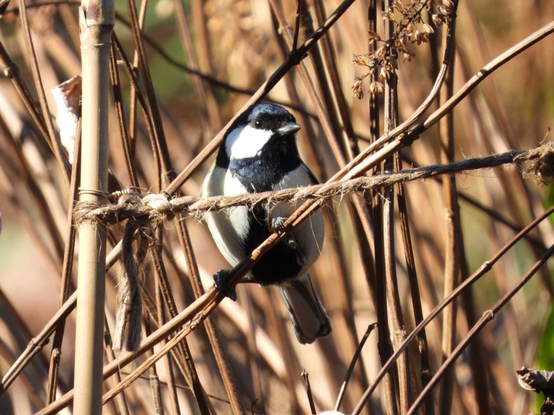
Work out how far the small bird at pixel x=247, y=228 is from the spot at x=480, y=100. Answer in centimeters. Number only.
17.2

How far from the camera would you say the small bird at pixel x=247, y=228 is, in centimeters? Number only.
38.6

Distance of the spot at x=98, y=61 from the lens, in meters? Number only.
0.277

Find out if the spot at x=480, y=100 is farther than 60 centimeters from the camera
no

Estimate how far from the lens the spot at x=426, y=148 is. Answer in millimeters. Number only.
473

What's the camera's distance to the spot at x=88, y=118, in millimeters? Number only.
276

